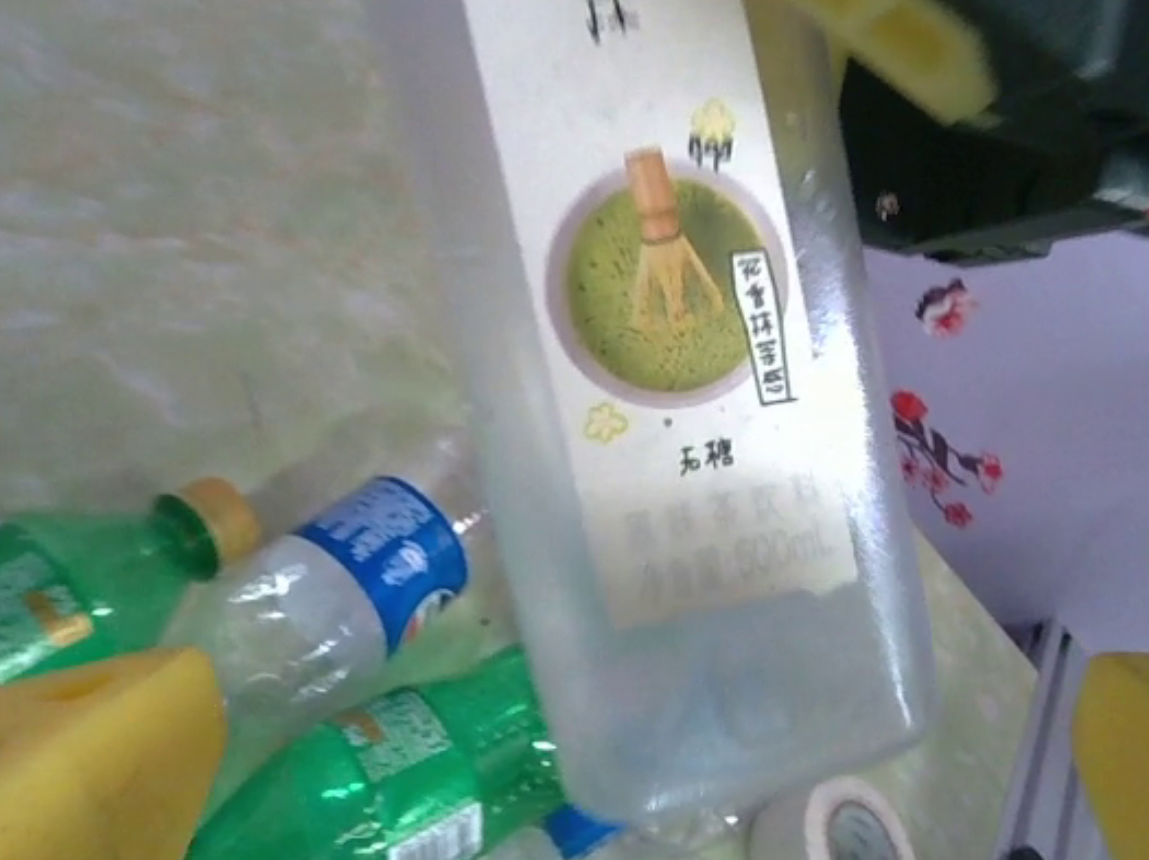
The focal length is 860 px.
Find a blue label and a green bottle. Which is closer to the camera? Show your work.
Blue label: pixel (384, 530), depth ≈ 29.1 cm
Green bottle: pixel (49, 591), depth ≈ 22.0 cm
Depths: 22.0 < 29.1
Closer: green bottle
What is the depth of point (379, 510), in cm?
29.5
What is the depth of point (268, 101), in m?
0.47
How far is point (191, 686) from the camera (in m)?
0.09
